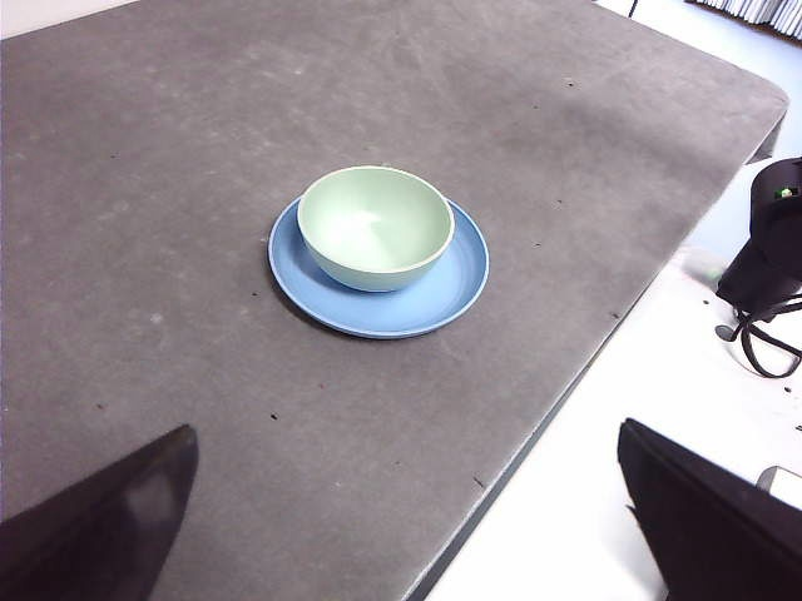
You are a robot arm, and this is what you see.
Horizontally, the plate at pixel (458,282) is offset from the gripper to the right.
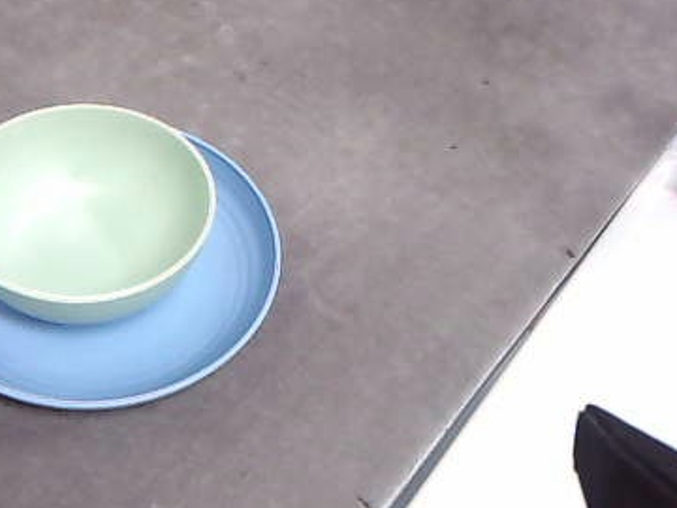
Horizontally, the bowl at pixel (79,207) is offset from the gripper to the left.
